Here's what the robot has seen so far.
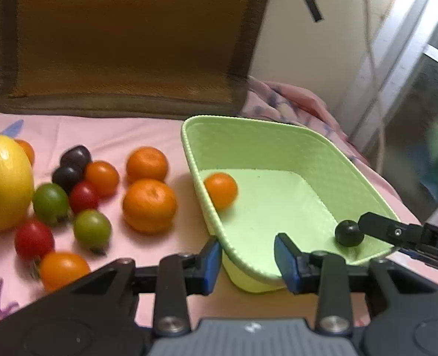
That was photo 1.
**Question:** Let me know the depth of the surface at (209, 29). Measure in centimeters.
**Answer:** 33.2 centimeters

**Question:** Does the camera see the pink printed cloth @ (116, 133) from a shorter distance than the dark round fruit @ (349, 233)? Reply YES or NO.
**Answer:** NO

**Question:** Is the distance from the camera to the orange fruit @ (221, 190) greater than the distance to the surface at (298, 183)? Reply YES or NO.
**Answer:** NO

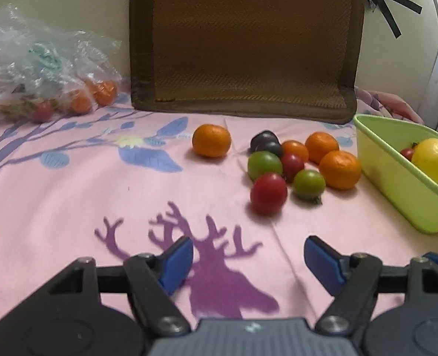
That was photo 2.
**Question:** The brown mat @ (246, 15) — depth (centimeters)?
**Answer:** 34.7 centimeters

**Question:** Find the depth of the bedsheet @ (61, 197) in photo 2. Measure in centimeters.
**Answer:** 18.6 centimeters

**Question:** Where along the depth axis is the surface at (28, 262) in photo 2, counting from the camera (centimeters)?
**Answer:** 13.5 centimeters

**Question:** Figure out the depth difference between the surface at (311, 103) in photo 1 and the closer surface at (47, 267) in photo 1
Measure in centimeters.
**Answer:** 32.4 centimeters

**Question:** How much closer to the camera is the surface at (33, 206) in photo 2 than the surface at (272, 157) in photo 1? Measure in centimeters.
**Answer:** 11.3 centimeters

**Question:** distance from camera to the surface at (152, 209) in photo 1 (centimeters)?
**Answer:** 18.1 centimeters

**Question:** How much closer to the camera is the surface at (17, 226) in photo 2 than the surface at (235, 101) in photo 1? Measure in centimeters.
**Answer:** 23.4 centimeters

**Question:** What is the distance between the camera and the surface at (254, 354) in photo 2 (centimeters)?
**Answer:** 5.0 centimeters

